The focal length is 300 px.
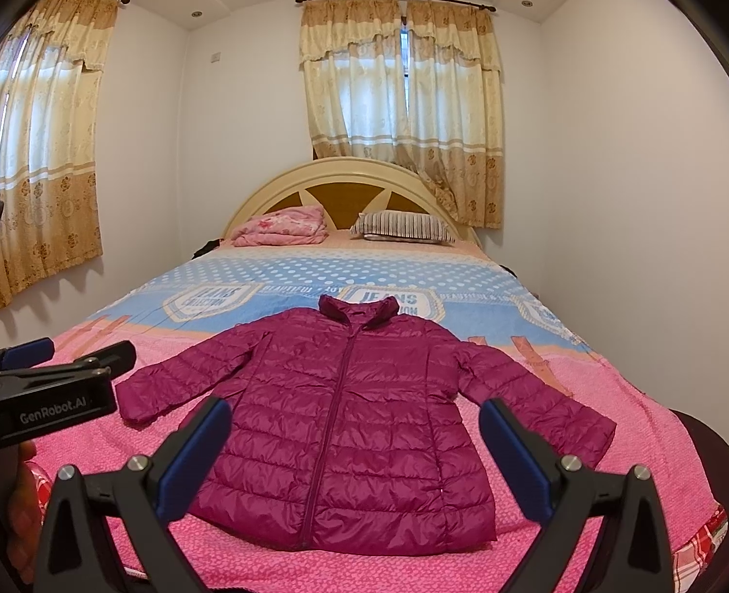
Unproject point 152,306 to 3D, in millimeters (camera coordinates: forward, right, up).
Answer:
(811, -707, -24)

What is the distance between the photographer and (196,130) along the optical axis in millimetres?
1949

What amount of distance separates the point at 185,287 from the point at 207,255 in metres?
0.625

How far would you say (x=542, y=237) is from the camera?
202.0cm

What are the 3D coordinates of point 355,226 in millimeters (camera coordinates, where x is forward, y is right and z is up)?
(1796, -55, 431)

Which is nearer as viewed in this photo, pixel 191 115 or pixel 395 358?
pixel 395 358

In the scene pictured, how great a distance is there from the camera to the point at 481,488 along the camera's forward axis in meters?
0.290

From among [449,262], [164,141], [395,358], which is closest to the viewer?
[395,358]

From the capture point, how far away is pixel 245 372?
1.549 feet

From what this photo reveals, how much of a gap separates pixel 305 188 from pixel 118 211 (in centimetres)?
139.3

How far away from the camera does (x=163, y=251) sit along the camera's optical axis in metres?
2.035

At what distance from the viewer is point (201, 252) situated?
6.670ft

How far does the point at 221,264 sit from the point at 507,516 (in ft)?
4.725

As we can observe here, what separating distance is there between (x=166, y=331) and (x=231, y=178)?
184.2cm

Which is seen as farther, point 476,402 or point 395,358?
point 395,358

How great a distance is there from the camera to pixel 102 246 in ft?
4.485

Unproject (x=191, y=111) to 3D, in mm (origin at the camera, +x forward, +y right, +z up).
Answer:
(1887, -1470, 1644)

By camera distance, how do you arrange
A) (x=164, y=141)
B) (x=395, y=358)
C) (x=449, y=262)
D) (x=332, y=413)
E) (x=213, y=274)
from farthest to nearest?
1. (x=164, y=141)
2. (x=449, y=262)
3. (x=213, y=274)
4. (x=395, y=358)
5. (x=332, y=413)

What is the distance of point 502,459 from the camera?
9.0 centimetres

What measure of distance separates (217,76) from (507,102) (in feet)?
7.707

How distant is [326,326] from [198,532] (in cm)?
50.5

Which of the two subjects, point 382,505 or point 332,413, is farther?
point 332,413

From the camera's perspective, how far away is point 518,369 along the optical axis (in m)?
0.512
